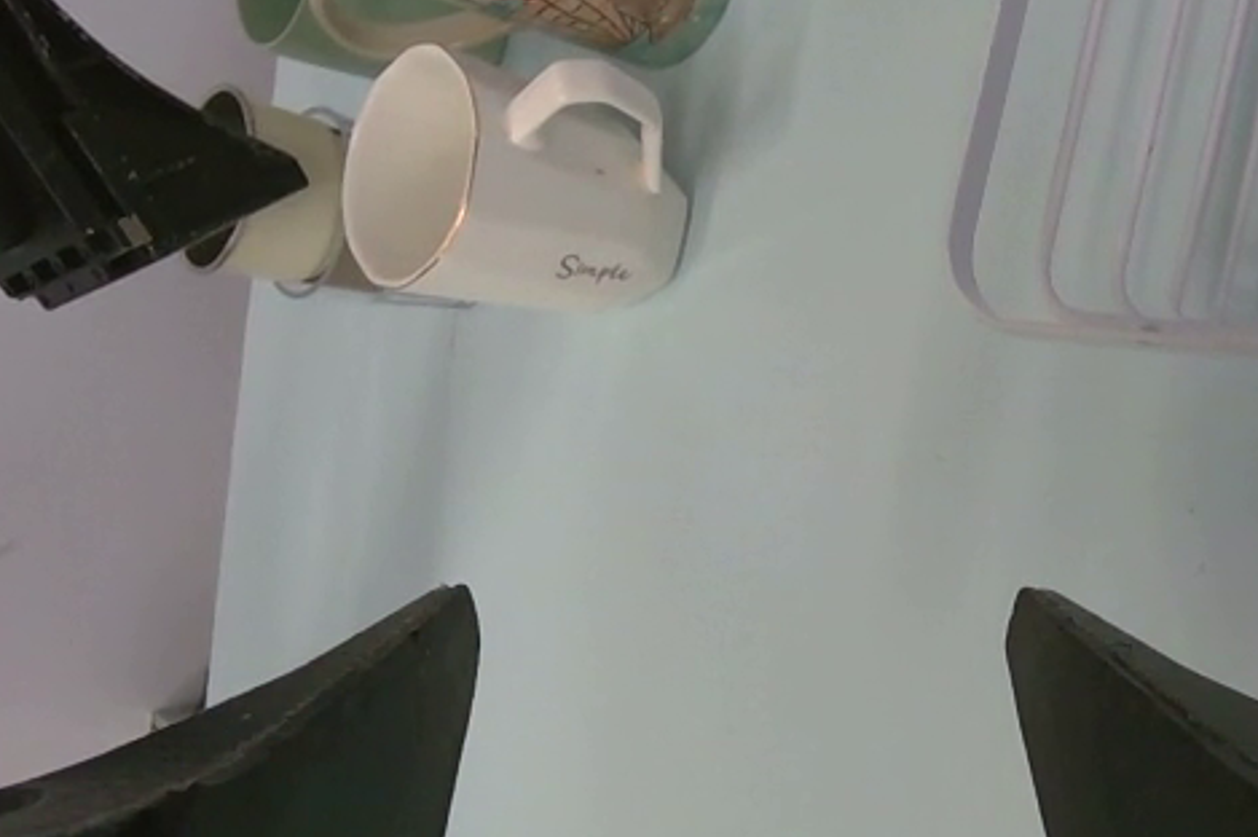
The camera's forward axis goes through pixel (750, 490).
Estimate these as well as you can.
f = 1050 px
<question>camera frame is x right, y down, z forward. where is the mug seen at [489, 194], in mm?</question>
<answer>(-84, -96, 339)</answer>
